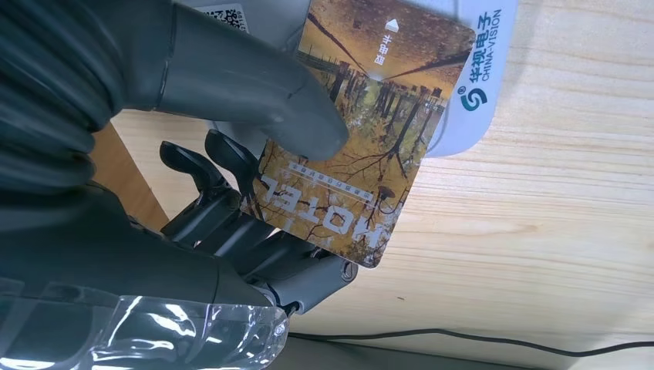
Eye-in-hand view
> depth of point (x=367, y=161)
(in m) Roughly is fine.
Approximately 0.13 metres.
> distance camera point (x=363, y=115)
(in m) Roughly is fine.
Approximately 0.13 metres.
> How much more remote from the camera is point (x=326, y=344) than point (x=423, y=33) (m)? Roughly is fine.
Approximately 0.26 metres.
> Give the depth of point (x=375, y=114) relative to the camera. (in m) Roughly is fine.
Approximately 0.13 metres.
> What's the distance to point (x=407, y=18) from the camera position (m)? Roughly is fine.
Approximately 0.12 metres.
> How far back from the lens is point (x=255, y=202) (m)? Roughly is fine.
Approximately 0.13 metres.
